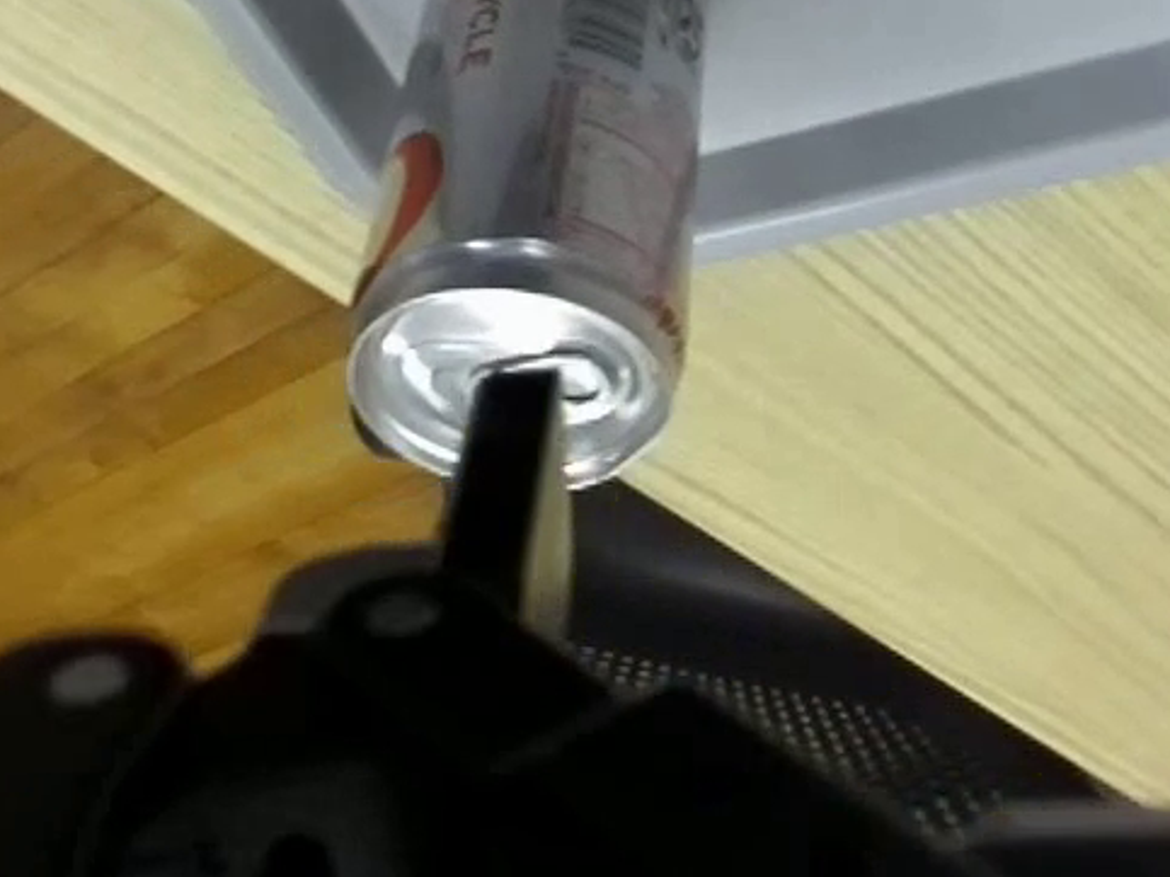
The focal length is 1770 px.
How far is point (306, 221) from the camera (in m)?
0.42
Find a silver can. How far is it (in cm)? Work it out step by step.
Pixel: (570, 78)
Opposite edges: (381, 173), (694, 202)
Size in pixels = sqrt((694 - 381)^2 + (202 - 173)^2) = 314 px
Actual size ≈ 5.4 cm
Depth = focal length * actual size / size in pixels = 1770 * 5.4 / 314 = 30.4 cm
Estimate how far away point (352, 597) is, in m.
0.12
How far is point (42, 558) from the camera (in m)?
1.86
